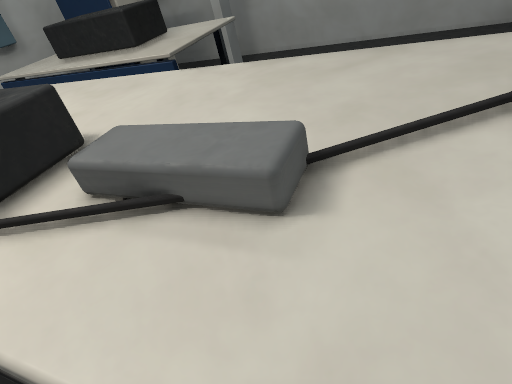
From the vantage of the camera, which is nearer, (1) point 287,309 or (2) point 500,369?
(2) point 500,369

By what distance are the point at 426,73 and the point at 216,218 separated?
73.5 cm

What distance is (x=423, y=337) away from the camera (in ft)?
1.176

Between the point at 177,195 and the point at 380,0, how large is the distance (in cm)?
423.2

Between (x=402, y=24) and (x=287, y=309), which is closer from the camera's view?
(x=287, y=309)

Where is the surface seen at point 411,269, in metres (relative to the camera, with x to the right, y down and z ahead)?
(0.200, 0.100, 0.430)

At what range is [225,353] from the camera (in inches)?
15.44

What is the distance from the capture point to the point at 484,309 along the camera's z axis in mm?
369

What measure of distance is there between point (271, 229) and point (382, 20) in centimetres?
428.8

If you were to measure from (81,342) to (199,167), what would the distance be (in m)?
0.307

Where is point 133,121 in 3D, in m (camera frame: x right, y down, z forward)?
(-0.415, -0.239, 1.129)

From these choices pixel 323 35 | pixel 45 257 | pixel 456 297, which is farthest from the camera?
pixel 323 35

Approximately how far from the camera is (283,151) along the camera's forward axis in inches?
21.75

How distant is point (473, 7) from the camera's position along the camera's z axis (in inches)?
141.19

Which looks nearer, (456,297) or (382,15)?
(456,297)

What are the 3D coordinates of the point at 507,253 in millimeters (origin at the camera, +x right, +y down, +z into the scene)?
(316, 77, 418)

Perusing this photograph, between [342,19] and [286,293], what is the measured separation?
4.452m

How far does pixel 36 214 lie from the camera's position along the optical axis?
68.9 cm

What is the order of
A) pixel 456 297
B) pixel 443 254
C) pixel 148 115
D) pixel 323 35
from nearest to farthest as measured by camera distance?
pixel 456 297 → pixel 443 254 → pixel 148 115 → pixel 323 35

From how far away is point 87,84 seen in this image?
5.794 ft

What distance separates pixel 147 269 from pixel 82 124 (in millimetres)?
910

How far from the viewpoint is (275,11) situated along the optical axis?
171.92 inches

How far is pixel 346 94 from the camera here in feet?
3.037
